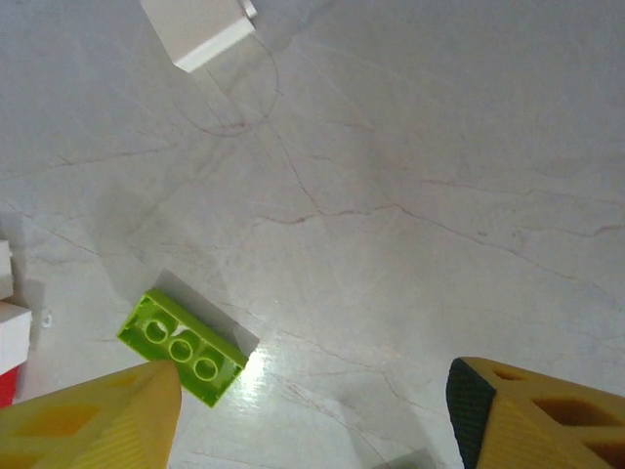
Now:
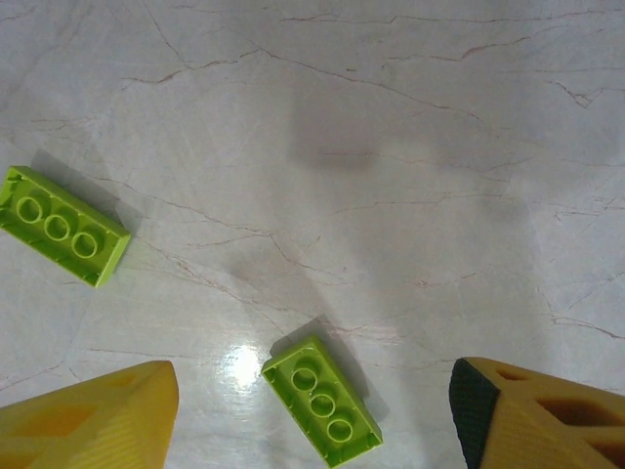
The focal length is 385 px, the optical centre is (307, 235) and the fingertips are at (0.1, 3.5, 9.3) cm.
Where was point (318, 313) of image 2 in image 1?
[420, 446]
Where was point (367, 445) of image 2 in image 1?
out of view
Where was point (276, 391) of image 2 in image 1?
out of view
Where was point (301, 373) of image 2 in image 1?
out of view
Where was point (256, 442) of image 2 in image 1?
out of view
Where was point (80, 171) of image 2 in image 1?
[203, 294]
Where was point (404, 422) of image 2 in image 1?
out of view
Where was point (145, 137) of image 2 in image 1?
[271, 271]
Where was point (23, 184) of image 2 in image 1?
[151, 306]
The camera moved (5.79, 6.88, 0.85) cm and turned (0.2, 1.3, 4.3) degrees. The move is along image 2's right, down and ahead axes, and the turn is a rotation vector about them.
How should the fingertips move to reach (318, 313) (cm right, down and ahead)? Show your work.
Match in image 1: (420, 446)
Lens distortion: small
Without the rotation = (420, 446) rotated by (-0.2, -1.3, -4.3) degrees = (426, 438)
Shift in y = 438 - 313 = 125 px
Pixels from centre = 438 - 235 = 203 px
Depth = (focal length × move down - pixels from centre × move ahead) / shift = (385 × 6.88 - 203 × 0.85) / 125 = (2648.8 - 172.55) / 125 = 2476.25 / 125 = 19.8 cm
Right of the camera = (x - centre x) × depth / focal length = (318 - 307) × 19.8 / 385 = 0.6 cm
Down from the camera = (y - centre y) × depth / focal length = (313 - 235) × 19.8 / 385 = 4.0 cm
From the fingertips = (right, down, depth) - fingertips = (0.6, 4.0, 19.8) - (0.1, 3.5, 9.3) = (0.5, 0.5, 10.5) cm
If I closed now, would that point be between the fingertips? no
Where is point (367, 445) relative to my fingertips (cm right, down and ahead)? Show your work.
Match in image 1: out of view, so can't triangulate
Depth by eye ≈ 19.1 cm
Right of the camera = (x - centre x) × depth / focal length = (367 - 307) × 19.1 / 385 = 3.0 cm
Down from the camera = (y - centre y) × depth / focal length = (445 - 235) × 19.1 / 385 = 10.4 cm
From the fingertips = (right, down, depth) - fingertips = (3.0, 10.4, 19.1) - (0.1, 3.5, 9.3) = (2.9, 6.9, 9.8) cm
If I closed now, would that point be between the fingertips? no
